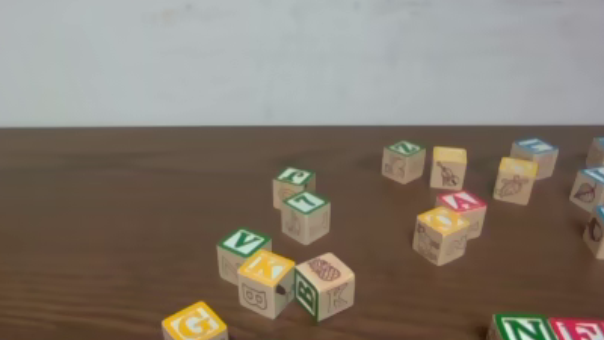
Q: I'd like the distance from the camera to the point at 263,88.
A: 60.7 cm
